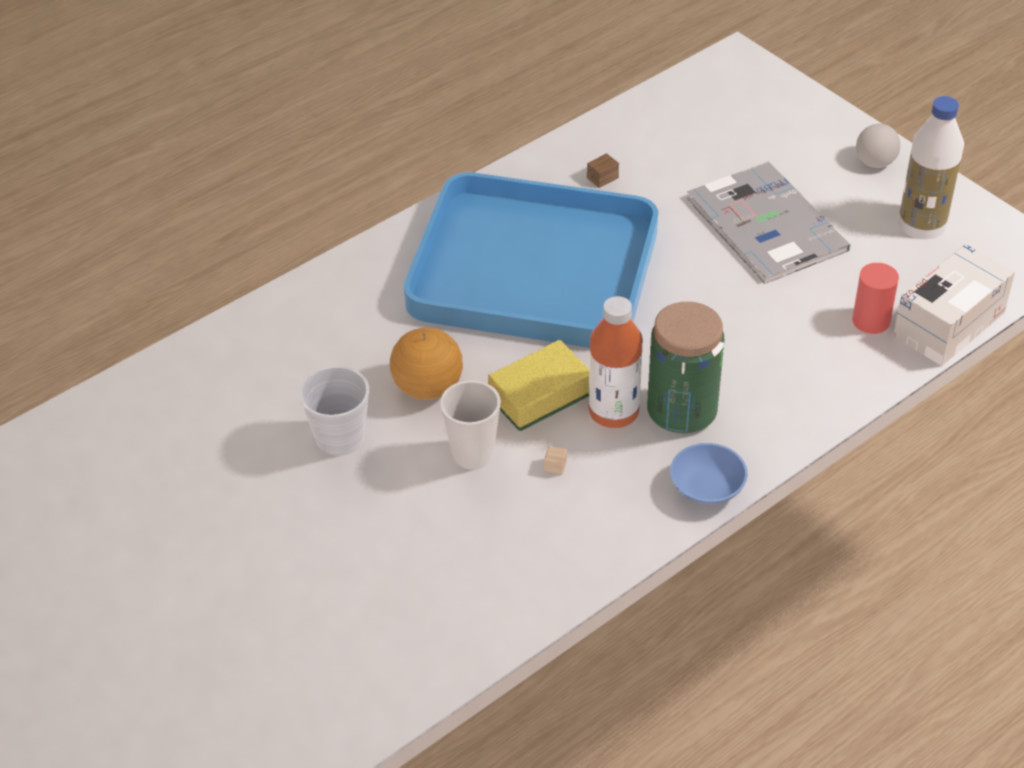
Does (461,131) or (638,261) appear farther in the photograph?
(461,131)

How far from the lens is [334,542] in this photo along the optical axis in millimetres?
1923

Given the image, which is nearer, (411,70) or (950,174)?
(950,174)

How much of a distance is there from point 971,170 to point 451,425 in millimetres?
1659

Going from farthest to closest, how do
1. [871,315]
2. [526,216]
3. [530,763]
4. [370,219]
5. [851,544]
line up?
[370,219], [851,544], [530,763], [526,216], [871,315]

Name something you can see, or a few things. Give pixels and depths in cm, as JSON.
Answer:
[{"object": "sponge", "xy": [540, 385], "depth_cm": 202.4}, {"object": "bottle", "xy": [932, 172], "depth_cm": 216.2}]

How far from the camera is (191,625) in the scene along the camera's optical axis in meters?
1.851

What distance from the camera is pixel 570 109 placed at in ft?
11.166

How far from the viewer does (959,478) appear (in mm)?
2759

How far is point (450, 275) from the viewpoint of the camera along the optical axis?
2203 mm

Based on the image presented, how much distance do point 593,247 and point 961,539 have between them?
2.708 ft

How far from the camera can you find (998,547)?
266.6 centimetres

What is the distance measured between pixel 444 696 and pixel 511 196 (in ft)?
2.480

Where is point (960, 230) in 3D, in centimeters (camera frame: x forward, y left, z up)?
(224.9, -56.2, 19.2)

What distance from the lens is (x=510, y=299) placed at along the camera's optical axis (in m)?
2.172

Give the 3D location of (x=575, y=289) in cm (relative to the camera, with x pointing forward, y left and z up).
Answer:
(218.3, -7.7, 11.5)

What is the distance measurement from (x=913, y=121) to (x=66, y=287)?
1.576 meters

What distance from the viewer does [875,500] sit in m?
2.732
